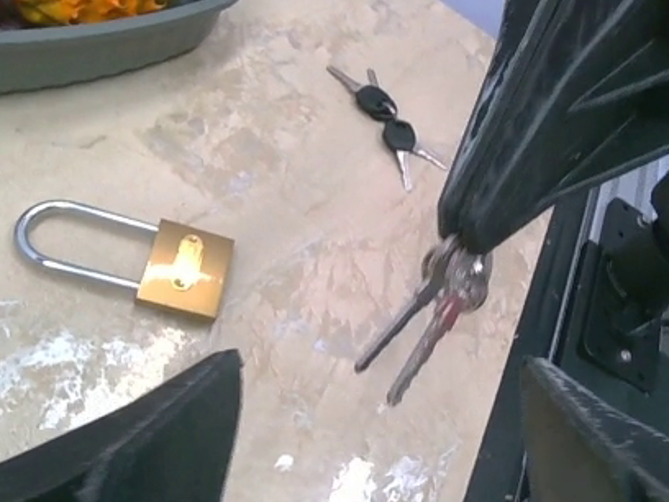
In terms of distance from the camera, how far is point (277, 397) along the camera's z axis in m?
0.374

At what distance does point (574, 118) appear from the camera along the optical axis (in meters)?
0.142

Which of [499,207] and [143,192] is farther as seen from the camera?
[143,192]

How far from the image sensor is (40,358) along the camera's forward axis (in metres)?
0.341

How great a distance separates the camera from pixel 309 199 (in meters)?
0.465

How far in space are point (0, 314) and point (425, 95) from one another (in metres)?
0.388

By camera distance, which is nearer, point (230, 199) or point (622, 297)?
point (230, 199)

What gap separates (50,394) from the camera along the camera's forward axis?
334 millimetres

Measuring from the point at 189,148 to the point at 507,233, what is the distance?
343 mm

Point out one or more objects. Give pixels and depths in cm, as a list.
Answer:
- dark tray [61,50]: 39.3 cm
- brass padlock [187,271]: 38.3 cm

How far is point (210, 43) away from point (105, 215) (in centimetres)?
18.8

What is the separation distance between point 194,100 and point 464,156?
37.1 cm

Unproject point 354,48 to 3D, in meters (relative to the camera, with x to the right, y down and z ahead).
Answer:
(0.019, -0.183, 0.583)

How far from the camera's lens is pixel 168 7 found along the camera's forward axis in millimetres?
447

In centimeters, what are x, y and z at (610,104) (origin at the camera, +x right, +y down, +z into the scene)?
(6.9, -3.7, 15.3)

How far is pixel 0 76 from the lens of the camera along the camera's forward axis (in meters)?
0.393

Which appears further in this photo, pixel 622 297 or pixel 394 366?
pixel 622 297

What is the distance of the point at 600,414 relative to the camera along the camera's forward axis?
0.101 meters
